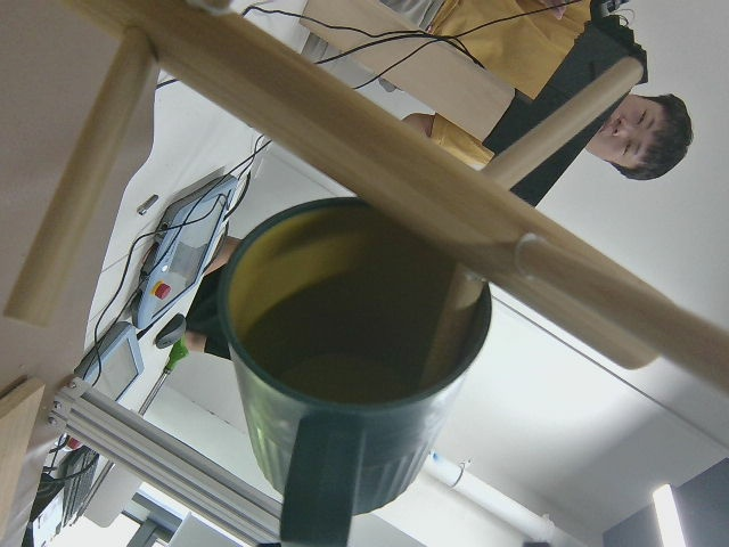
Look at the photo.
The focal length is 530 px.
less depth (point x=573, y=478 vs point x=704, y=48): Point x=704, y=48.
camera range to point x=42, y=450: 25.7 inches.
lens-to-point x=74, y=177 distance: 5.4 inches.
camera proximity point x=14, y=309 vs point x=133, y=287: Point x=14, y=309.
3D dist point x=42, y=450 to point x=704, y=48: 93.5 inches.
